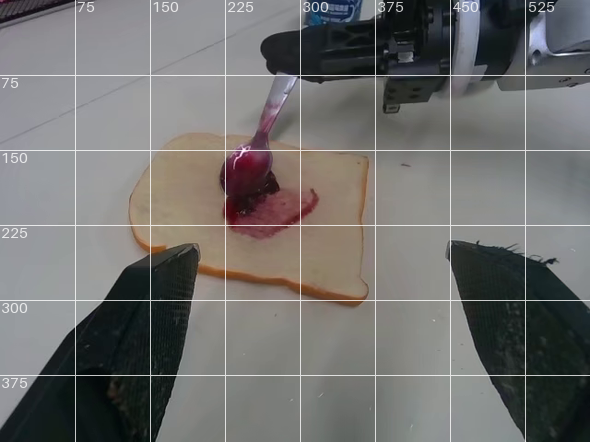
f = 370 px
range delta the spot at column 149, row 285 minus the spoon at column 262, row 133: -6.1 inches
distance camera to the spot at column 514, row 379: 2.9 inches
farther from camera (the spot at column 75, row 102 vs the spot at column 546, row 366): the spot at column 75, row 102
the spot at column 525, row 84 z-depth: 8.2 inches
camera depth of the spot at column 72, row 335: 2.4 inches
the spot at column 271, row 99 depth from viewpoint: 8.9 inches
